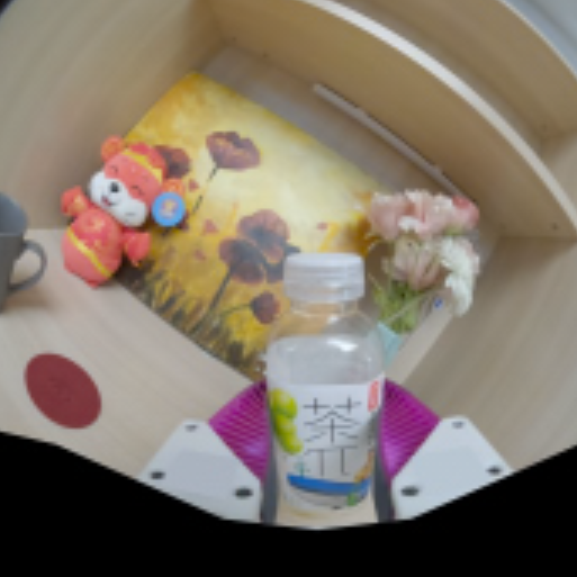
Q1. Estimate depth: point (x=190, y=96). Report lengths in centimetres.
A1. 45.5 cm

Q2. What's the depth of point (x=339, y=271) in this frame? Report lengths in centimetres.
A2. 11.5 cm

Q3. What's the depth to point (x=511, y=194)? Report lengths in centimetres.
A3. 35.8 cm

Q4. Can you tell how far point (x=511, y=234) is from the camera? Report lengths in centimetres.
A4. 47.1 cm

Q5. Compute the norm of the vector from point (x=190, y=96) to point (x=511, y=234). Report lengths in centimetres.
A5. 70.2 cm

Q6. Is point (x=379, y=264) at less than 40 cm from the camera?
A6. no

